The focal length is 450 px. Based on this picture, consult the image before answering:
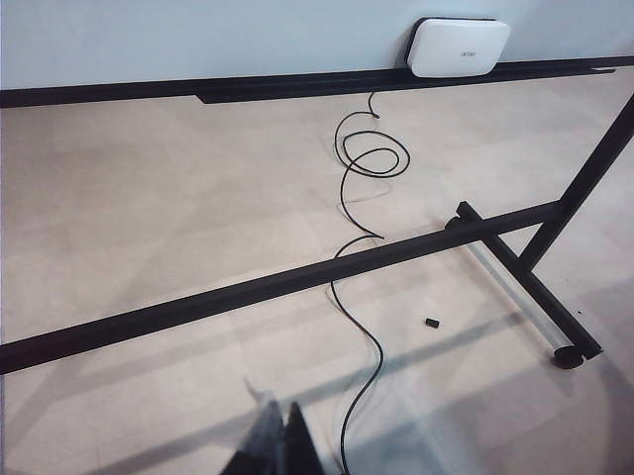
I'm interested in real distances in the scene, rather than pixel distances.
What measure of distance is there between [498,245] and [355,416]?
611 mm

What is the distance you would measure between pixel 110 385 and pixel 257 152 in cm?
86.1

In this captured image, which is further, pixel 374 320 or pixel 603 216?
pixel 603 216

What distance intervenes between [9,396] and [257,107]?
3.971 ft

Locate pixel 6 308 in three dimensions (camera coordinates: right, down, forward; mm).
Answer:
(-693, 152, 980)

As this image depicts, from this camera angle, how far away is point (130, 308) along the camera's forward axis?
3.371 feet

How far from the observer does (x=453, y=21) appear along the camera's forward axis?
497 millimetres

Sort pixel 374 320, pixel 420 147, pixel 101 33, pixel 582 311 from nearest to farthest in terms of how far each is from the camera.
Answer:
1. pixel 101 33
2. pixel 374 320
3. pixel 582 311
4. pixel 420 147

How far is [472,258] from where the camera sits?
51.48 inches

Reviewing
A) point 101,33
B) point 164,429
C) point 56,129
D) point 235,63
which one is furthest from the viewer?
point 56,129

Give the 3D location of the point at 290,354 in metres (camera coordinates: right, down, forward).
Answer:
(-0.078, 0.261, 1.008)

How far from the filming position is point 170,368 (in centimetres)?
94.3

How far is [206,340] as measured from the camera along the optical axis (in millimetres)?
1001

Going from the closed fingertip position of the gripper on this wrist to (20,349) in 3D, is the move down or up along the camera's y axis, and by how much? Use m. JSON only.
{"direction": "down", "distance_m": 0.109}

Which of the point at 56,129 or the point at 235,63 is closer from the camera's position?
the point at 235,63

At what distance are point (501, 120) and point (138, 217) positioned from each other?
1.528m

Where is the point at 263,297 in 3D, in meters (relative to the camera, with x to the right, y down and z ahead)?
(-0.102, 0.096, 0.734)

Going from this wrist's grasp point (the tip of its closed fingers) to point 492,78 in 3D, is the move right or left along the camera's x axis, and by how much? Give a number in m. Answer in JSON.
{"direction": "right", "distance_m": 0.226}

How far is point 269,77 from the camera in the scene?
46.9cm

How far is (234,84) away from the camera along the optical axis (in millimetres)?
456

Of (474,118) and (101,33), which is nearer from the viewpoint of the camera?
(101,33)

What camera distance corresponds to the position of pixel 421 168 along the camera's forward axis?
5.227ft

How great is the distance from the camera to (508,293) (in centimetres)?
123.4

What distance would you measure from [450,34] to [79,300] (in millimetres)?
942

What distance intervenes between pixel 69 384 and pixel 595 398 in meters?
1.146

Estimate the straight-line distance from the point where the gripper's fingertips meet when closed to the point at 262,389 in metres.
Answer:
0.901

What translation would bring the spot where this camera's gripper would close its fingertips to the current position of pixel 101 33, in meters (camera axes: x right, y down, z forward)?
(-0.179, -0.211, 0.285)
